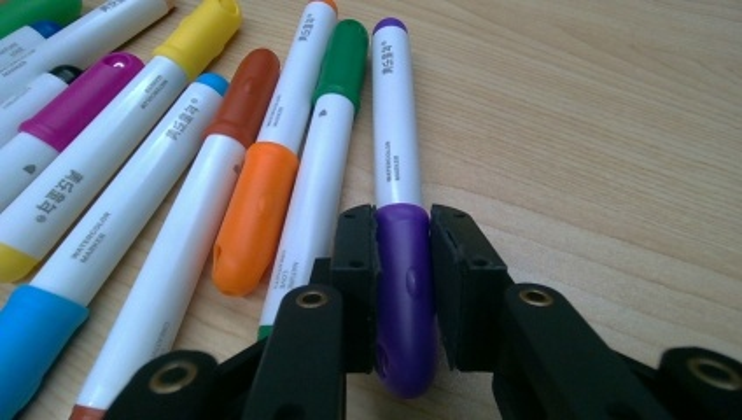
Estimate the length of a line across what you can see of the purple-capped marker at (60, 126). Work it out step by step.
Physical size ≈ 1.4 cm
Opposite edges: (43, 109), (73, 138)
Size in pixels = √((73 − 43)² + (138 − 109)²) = 42 px
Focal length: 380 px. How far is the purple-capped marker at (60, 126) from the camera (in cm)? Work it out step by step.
Depth = focal length × physical size / size in pixels = 380 × 1.4 / 42 = 12.7 cm
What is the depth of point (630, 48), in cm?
17.1
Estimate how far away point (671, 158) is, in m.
0.140
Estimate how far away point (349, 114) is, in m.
0.128
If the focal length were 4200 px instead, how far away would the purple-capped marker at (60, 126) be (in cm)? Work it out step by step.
Depth = focal length × physical size / size in pixels = 4200 × 1.4 / 42 = 140.0 cm
